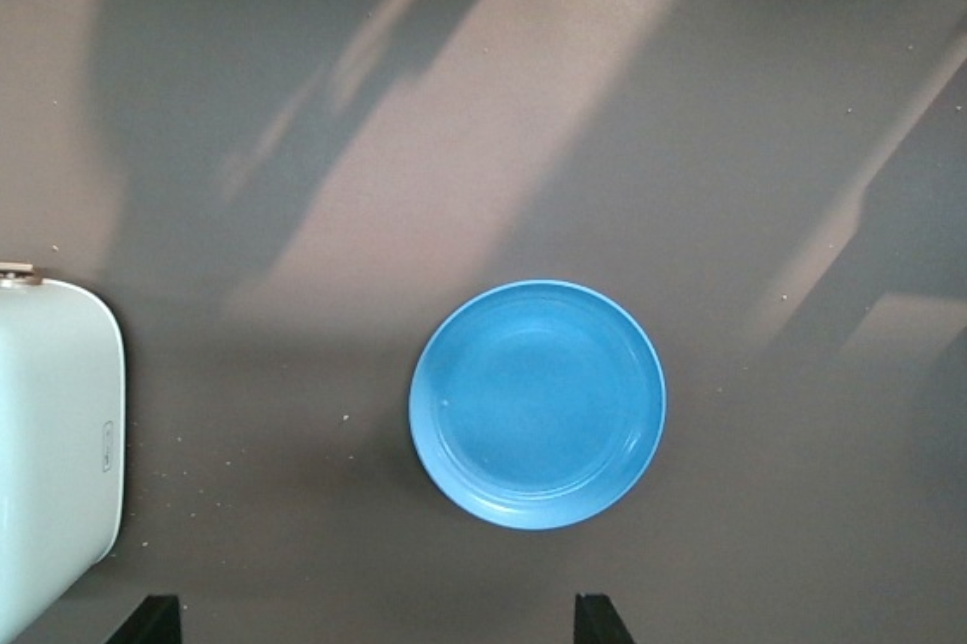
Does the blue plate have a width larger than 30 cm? Nope
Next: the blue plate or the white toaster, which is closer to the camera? white toaster
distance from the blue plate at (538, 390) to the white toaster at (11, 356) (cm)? 36.3
